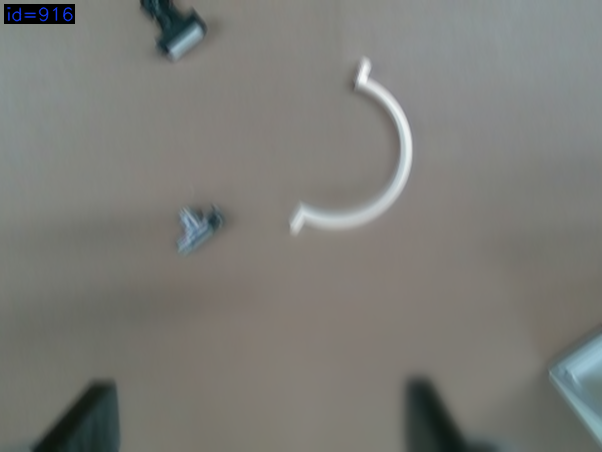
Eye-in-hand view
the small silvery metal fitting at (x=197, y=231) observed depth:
20.8 in
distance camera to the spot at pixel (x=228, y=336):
22.7 in
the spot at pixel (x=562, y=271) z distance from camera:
22.7 in
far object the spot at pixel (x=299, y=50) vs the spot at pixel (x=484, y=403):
the spot at pixel (x=484, y=403)
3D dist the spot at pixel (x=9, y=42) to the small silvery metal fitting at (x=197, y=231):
10.8 in
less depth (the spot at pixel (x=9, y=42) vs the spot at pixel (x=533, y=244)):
the spot at pixel (x=9, y=42)
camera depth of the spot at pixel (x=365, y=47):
20.0 in
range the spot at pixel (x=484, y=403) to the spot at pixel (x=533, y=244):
8.2 in
